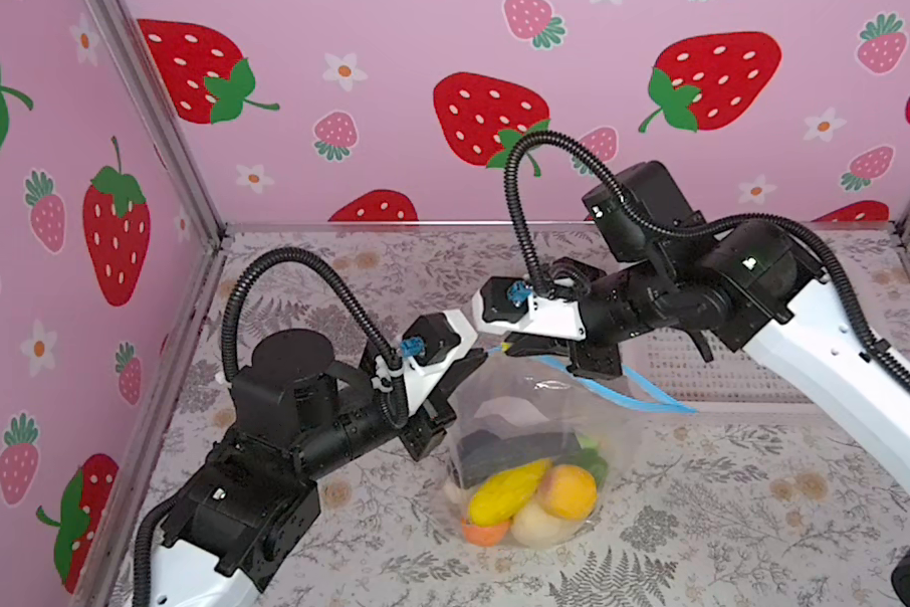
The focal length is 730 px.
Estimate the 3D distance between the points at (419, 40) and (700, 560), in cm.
77.4
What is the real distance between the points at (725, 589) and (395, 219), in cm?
78.3
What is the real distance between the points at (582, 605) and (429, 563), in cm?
18.9
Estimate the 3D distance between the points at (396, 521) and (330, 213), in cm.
57.2
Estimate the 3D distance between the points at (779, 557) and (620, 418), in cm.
26.1
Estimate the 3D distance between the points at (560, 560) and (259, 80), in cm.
78.7
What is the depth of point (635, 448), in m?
0.984
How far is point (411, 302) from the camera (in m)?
1.140
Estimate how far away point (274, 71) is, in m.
1.060
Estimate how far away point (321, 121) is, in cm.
111.9
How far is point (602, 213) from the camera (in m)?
0.558
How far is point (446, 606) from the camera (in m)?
0.856
